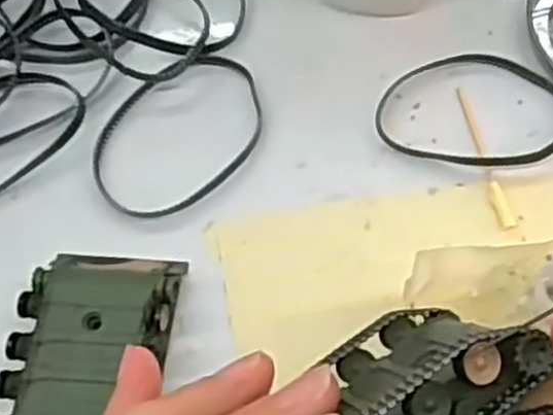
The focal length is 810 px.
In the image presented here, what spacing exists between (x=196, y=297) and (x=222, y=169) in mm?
47

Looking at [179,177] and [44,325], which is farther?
[179,177]

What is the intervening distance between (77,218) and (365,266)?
99 millimetres

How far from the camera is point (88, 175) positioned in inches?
11.67

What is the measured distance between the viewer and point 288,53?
30.9 cm

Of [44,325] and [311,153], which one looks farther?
[311,153]

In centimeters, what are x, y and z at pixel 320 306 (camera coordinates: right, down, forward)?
(1.5, 3.2, 26.9)

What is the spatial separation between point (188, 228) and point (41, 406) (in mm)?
70

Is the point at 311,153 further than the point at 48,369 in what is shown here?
Yes

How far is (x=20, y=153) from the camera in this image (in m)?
0.304

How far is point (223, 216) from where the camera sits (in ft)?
0.940

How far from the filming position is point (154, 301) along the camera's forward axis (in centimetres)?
26.2

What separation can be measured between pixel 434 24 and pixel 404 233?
0.295ft

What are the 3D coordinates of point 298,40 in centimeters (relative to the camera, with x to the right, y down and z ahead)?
(0.9, -6.4, 31.1)

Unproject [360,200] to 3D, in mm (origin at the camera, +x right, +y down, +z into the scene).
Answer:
(30, -3, 283)

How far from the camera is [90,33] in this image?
1.022 ft

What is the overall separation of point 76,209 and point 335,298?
0.307 ft

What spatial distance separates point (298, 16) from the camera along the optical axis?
31.8 cm

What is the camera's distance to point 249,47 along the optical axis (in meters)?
0.311

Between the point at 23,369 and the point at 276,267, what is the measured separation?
0.264ft

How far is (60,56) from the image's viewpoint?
1.041 ft
